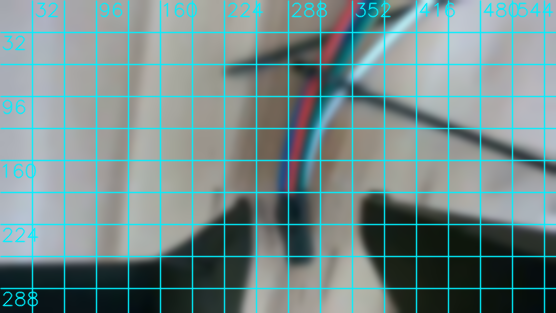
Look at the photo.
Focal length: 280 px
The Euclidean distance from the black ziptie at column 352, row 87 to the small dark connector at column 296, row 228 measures 7.2 centimeters.
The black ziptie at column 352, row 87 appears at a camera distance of 12.9 centimeters.
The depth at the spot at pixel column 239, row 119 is 13.3 centimeters.
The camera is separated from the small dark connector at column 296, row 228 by 13.9 centimeters.
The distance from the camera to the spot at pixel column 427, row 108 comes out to 13.3 centimeters.
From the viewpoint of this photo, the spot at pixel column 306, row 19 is 12.2 centimeters away.
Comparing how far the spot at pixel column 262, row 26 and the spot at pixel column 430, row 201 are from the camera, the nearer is the spot at pixel column 262, row 26.
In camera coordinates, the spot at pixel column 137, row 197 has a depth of 14.2 centimeters.
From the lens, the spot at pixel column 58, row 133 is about 13.3 centimeters away.
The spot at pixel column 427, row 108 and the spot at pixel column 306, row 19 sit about 7.0 centimeters from each other.
